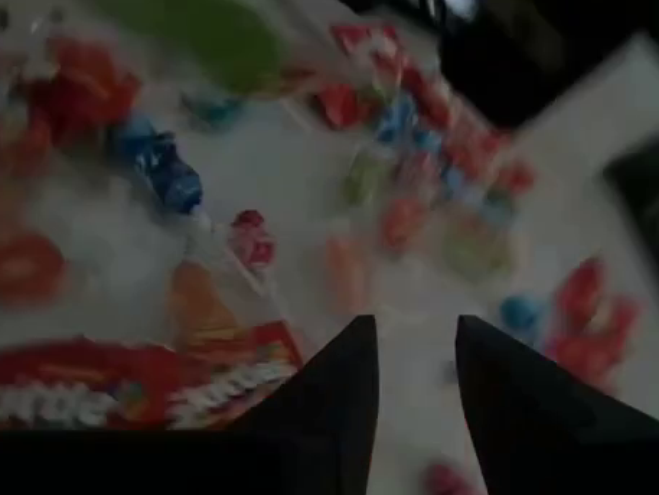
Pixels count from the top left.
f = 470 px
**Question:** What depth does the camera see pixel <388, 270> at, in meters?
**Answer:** Roughly 0.283 meters

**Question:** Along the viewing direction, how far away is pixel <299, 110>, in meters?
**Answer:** Roughly 0.329 meters

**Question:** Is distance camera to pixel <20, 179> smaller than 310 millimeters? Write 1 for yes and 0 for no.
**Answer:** 1

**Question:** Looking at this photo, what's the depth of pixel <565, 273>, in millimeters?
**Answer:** Roughly 382 millimeters

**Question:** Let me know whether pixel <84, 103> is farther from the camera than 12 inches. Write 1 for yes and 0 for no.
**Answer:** 0

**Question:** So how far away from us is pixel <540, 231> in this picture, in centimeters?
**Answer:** Roughly 40.1 centimeters

